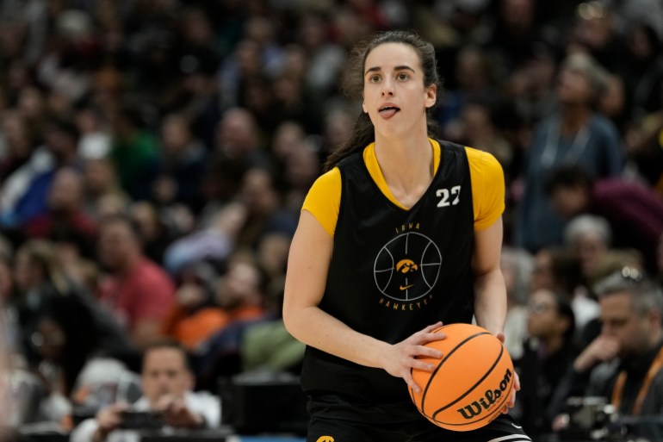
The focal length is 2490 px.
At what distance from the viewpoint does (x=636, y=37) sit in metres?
22.9

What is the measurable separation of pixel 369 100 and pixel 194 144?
1782 cm

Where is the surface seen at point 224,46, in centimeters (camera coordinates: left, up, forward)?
(131, 214, 3048)

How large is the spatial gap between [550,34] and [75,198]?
5.12 meters

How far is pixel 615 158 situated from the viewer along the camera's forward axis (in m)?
19.7

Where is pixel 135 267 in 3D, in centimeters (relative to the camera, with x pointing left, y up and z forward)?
(170, -40, 2164)

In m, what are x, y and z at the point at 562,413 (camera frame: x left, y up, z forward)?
(-1.28, -1.07, 13.81)

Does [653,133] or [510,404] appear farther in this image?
[653,133]

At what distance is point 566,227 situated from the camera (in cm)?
1872

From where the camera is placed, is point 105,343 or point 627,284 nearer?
point 627,284

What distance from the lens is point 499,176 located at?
31.2 feet

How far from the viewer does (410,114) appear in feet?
29.9

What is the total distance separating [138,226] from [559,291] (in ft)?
25.7

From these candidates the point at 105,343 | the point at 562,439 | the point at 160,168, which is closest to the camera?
the point at 562,439

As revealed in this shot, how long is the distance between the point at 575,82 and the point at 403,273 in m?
10.7

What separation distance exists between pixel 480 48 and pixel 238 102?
10.6ft

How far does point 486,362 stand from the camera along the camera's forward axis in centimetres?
856

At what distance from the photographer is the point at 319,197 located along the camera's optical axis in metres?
9.16

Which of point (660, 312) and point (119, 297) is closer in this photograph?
point (660, 312)

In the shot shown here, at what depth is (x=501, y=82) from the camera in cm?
2498

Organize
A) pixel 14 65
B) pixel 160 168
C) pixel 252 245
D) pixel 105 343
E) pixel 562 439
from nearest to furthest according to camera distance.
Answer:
pixel 562 439, pixel 105 343, pixel 252 245, pixel 160 168, pixel 14 65

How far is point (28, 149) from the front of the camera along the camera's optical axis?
28750 mm

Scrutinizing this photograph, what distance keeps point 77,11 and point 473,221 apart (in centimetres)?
2469
